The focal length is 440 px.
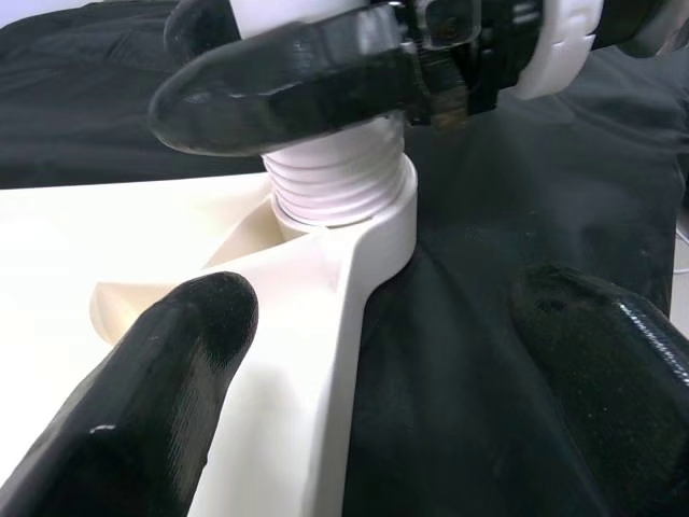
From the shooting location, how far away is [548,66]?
10.7cm

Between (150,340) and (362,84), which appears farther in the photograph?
(362,84)

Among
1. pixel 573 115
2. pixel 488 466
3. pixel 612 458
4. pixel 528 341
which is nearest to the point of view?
pixel 612 458

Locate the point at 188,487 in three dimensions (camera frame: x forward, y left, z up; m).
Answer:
(0.065, 0.024, -0.034)

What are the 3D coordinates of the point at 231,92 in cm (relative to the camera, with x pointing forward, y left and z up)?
(9.5, 2.5, 3.6)

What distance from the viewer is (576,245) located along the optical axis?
0.196 meters

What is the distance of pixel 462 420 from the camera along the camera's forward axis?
14.9cm

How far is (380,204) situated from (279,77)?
0.247ft

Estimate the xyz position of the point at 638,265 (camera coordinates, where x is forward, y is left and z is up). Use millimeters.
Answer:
(190, -126, -3)

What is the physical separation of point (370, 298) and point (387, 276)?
0.017 metres

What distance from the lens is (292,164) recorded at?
14.7cm

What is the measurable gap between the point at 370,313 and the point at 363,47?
118mm

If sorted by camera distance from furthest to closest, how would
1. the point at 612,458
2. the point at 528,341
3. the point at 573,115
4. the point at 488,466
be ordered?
the point at 573,115 → the point at 488,466 → the point at 528,341 → the point at 612,458

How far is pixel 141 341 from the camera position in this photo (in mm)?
67

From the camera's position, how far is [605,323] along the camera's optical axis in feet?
0.232

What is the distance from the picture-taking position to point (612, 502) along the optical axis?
67mm

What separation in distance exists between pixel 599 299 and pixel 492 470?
88 mm

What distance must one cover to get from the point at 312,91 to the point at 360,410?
110mm

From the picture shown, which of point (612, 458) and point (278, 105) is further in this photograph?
point (278, 105)

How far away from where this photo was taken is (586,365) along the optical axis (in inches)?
2.85

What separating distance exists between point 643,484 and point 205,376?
6.6cm

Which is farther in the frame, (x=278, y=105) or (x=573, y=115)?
(x=573, y=115)

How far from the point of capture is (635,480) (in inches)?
2.42
